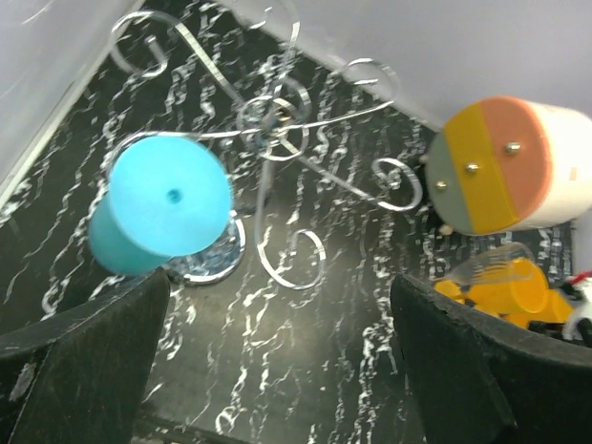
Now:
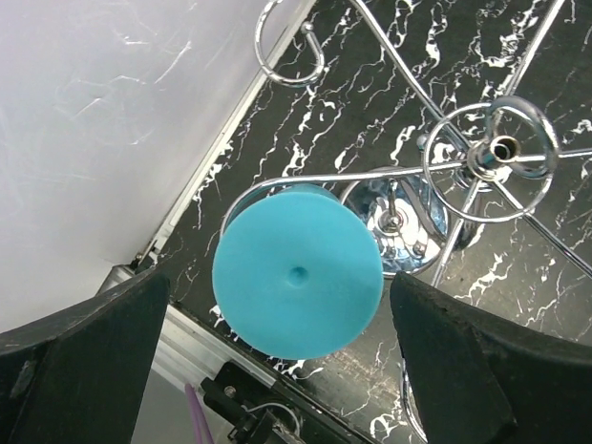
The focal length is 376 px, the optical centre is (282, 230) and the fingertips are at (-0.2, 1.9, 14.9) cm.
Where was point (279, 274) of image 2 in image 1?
[159, 195]
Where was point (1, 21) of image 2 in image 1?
out of view
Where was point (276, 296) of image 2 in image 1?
[157, 212]
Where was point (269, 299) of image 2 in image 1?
[151, 215]
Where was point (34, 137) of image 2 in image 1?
out of view
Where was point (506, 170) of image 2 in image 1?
[285, 129]
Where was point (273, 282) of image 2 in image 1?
[157, 202]
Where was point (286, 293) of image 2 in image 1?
[168, 209]
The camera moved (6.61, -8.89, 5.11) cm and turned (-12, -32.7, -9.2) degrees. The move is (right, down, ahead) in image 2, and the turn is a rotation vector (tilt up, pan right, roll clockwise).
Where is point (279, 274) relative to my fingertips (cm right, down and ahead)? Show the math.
Match in image 1: (159, 195)
Lens distortion: small
Without the rotation = (159, 195) rotated by (12, 32.7, 9.2) degrees = (394, 110)
Disparity in y = 110 - 274 = -164 px
Pixels from centre = 110 - 230 = -120 px
Depth = (focal length * move down - pixels from centre * move ahead) / disparity = (376 * (-8.89) - (-120) * 5.11) / (-164) = (-3342.64 - (-613.2)) / (-164) = -2729.44 / (-164) = 16.6 cm
Right of the camera = (x - centre x) * depth / focal length = (279 - 282) * 16.6 / 376 = -0.1 cm
Down from the camera = (y - centre y) * depth / focal length = (274 - 230) * 16.6 / 376 = 1.9 cm
From the fingertips = (right, down, depth) - fingertips = (-0.1, 1.9, 16.6) - (-0.2, 1.9, 14.9) = (0.1, 0.0, 1.7) cm
Between the fingers? maybe
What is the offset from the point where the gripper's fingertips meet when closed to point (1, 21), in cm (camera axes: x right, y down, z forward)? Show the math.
Match in image 1: out of view, so can't triangulate
Depth ≈ 23.1 cm
Right of the camera ≈ -17.5 cm
Down from the camera ≈ -13.0 cm
From the fingertips = (right, down, depth) - fingertips = (-17.5, -13.0, 23.1) - (-0.2, 1.9, 14.9) = (-17.3, -14.9, 8.2) cm
Between the fingers? no
